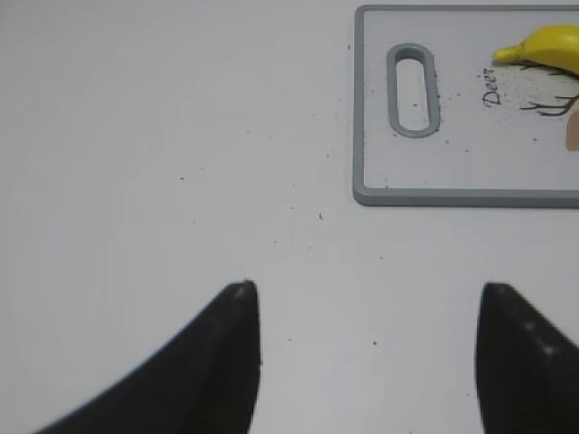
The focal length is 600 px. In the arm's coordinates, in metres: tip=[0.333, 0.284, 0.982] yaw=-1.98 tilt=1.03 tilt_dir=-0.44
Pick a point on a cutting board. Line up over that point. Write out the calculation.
Cutting board: at (456, 129)
Spot straight below the gripper: below the picture
Offset right in the picture: about 0.082 m
Offset up in the picture: about 0.262 m
Picture right, in the arm's axes = (cos(yaw), sin(yaw)) = (cos(-1.98), sin(-1.98)) = (-0.398, -0.917)
Picture up, in the arm's axes = (-sin(yaw), cos(yaw)) = (0.917, -0.398)
Move = offset right * picture right + offset up * picture up = 0.082 * (-0.398, -0.917) + 0.262 * (0.917, -0.398) = (0.208, -0.179) m
Target = tip + move = (0.333, 0.284) + (0.208, -0.179) = (0.541, 0.105) m
Length of the move = sqrt(0.208^2 + (-0.179)^2) = 0.274 m
Lined up to begin with (within 0.02 m)? 0.274 >= 0.02, so no
